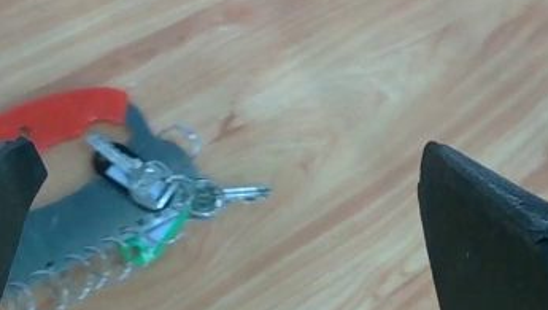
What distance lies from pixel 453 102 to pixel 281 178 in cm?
14.2

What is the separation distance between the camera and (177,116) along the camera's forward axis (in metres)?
0.391

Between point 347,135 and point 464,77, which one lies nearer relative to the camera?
point 347,135

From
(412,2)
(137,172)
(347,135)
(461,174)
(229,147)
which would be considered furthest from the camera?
(412,2)

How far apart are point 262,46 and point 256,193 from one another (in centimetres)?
9.3

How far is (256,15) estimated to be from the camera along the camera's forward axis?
427 millimetres

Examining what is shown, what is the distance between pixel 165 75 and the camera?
39.3cm

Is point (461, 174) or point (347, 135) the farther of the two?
point (347, 135)

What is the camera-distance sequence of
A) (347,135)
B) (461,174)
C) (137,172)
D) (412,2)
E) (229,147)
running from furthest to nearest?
(412,2) → (347,135) → (229,147) → (137,172) → (461,174)

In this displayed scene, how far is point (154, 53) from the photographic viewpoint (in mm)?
394

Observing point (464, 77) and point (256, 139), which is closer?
point (256, 139)

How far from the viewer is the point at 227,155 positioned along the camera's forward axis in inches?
15.68

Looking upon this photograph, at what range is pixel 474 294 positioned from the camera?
12.1cm

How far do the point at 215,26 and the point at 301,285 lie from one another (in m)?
0.160

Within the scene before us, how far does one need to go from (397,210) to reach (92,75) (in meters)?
0.202

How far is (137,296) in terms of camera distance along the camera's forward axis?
0.360m

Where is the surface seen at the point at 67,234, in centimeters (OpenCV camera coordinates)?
(-10.5, 4.0, 34.8)

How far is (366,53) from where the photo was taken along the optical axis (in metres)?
0.454

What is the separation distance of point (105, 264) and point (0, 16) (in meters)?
0.145

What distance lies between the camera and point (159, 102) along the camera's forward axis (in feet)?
1.272

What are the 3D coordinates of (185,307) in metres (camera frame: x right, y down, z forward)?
(-0.047, 0.079, 0.369)

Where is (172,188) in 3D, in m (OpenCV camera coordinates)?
(-0.055, 0.017, 0.369)

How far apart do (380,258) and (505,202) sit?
318 millimetres
